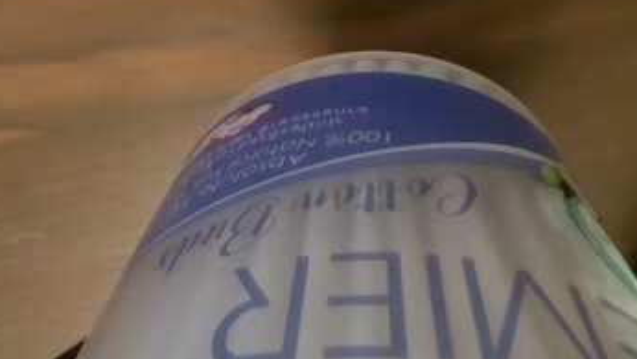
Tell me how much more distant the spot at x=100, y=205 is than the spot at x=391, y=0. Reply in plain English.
The spot at x=100, y=205 sits 0.029 m further back.
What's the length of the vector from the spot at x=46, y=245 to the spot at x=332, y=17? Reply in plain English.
About 0.121 m, straight-line.
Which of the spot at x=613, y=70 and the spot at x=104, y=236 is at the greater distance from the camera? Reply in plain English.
The spot at x=104, y=236 is the farther one.
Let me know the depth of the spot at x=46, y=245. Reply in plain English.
It's about 0.206 m away.
